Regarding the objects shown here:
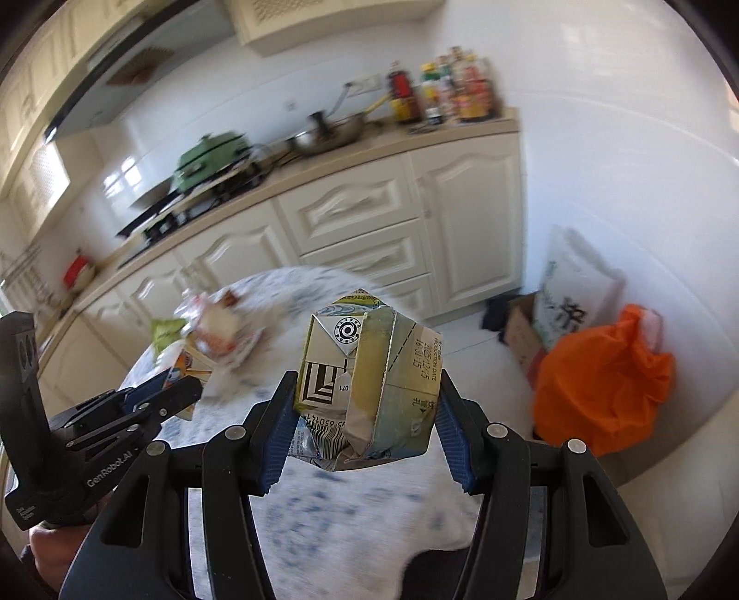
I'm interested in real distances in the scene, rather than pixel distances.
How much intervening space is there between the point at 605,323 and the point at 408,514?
2.335ft

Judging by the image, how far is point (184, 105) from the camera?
918 mm

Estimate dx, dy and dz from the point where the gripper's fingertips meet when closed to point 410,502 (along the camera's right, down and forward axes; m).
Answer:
(0.034, 0.110, 0.042)

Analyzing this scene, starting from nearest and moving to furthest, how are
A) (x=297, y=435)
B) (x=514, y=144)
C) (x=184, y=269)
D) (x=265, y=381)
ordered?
(x=297, y=435) → (x=265, y=381) → (x=514, y=144) → (x=184, y=269)

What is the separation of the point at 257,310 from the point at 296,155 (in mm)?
866

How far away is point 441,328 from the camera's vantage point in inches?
47.26

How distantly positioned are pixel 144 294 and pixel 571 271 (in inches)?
57.09

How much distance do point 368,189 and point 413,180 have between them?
0.139m

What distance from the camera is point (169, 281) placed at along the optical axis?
2.924ft

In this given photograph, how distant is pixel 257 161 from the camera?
0.976 metres

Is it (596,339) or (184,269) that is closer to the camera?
(596,339)

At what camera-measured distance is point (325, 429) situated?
0.092 m

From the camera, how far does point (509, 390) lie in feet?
2.936

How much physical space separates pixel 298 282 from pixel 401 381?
370mm

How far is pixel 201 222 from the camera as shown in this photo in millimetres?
779

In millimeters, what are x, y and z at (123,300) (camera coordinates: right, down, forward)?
(-1025, -14, 903)

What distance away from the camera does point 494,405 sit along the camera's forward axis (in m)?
0.879

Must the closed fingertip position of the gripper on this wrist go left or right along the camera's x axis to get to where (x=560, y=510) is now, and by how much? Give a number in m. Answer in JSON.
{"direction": "right", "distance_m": 0.050}

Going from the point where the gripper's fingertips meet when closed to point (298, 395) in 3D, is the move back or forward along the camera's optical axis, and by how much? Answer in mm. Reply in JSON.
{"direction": "back", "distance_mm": 28}

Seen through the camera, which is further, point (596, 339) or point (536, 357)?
point (536, 357)

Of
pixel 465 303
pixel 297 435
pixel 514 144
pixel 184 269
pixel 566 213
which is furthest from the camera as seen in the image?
pixel 465 303

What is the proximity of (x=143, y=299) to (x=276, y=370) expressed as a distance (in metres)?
1.005

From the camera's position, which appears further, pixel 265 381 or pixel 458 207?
pixel 458 207

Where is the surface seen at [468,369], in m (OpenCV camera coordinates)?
(0.404, 0.252, 1.022)

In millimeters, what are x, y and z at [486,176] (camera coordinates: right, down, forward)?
(401, -412, 800)

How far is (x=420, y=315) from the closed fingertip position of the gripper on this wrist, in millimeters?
1042

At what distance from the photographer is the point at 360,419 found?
89 mm
